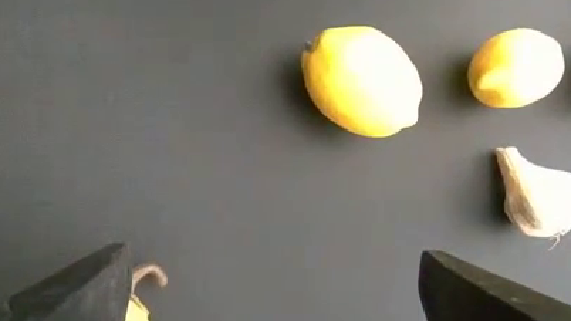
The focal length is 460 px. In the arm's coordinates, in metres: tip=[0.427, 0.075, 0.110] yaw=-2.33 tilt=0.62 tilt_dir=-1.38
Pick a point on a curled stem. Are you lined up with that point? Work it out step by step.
Curled stem: pixel (151, 271)
Where the gripper would land if lowered vertically: (162, 256)
Error right in the image ≈ -0.007 m
Error up in the image ≈ -0.006 m
Image right, in the arm's axes = (cos(yaw), sin(yaw)) = (cos(-2.33), sin(-2.33)) = (-0.688, -0.725)
Image up, in the arm's axes = (-sin(yaw), cos(yaw)) = (0.725, -0.688)
Move = error right · image right + error up · image up = -0.007 · (-0.688, -0.725) + (-0.006) · (0.725, -0.688) = (0.000, 0.009) m
Goal = tip + move = (0.427, 0.075) + (0.000, 0.009) = (0.427, 0.084) m
Length of the move = √(0.000² + 0.009²) = 0.009 m
Lined up (within 0.02 m)? 0.009 < 0.02, so yes
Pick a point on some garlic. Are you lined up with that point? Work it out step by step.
Garlic: pixel (543, 193)
Where the gripper would land if lowered vertically: (162, 256)
Error right in the image ≈ 0.247 m
Error up in the image ≈ 0.042 m
Image right, in the arm's axes = (cos(yaw), sin(yaw)) = (cos(-2.33), sin(-2.33)) = (-0.688, -0.725)
Image up, in the arm's axes = (-sin(yaw), cos(yaw)) = (0.725, -0.688)
Move = error right · image right + error up · image up = 0.247 · (-0.688, -0.725) + 0.042 · (0.725, -0.688) = (-0.139, -0.208) m
Goal = tip + move = (0.427, 0.075) + (-0.139, -0.208) = (0.288, -0.133) m
Length of the move = √((-0.139)² + (-0.208)²) = 0.250 m
Lined up (within 0.02 m)? 0.250 ≥ 0.02, so no
